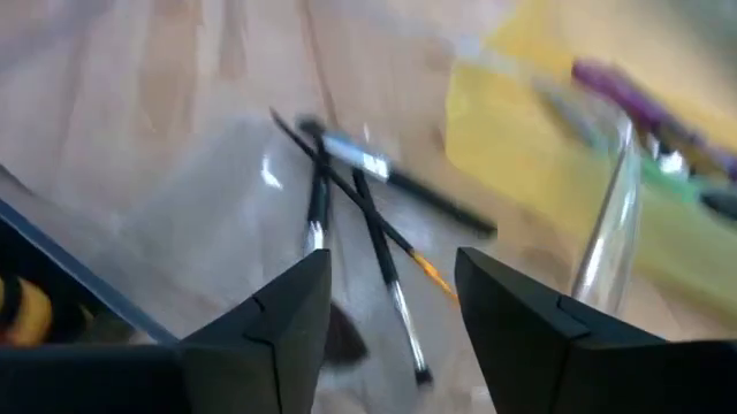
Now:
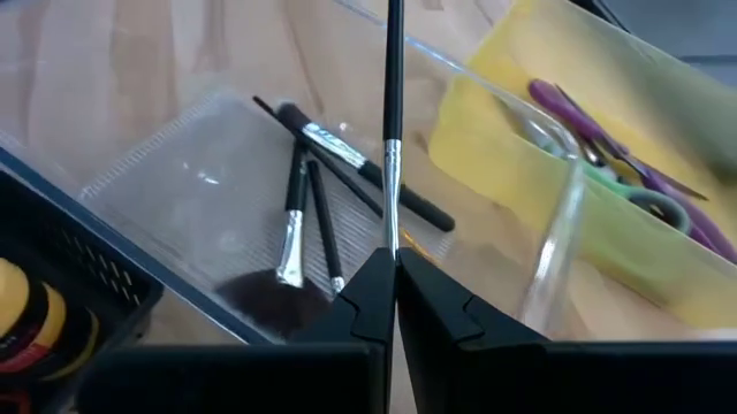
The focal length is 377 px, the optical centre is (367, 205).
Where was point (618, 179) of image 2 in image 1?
[691, 171]
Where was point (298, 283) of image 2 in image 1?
hidden
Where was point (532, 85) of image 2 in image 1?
[577, 67]
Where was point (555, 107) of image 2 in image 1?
[605, 89]
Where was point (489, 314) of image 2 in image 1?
on the gripper
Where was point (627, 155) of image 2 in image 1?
[705, 143]
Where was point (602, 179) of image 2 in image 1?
[662, 172]
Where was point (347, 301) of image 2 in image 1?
on the gripper
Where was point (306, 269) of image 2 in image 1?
hidden
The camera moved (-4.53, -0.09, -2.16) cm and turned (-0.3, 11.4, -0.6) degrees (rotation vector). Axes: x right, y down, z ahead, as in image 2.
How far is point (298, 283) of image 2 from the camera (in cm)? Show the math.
Same point in image 1: hidden, so can't triangulate
Depth ≈ 21.7 cm
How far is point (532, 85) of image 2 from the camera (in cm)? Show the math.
Same point in image 1: (577, 67)
Lens distortion: small
Corrected for the turn = (577, 67) rotated by (0.3, -11.4, 0.6) degrees = (489, 78)
Disparity in x = 489 - 532 = -43 px
Pixels from centre = 489 - 367 = 122 px
Depth = (focal length · move right - pixels from centre · move ahead) / disparity = (377 · (-4.53) - 122 · (-2.16)) / (-43) = (-1707.81 - (-263.52)) / (-43) = -1444.29 / (-43) = 33.6 cm
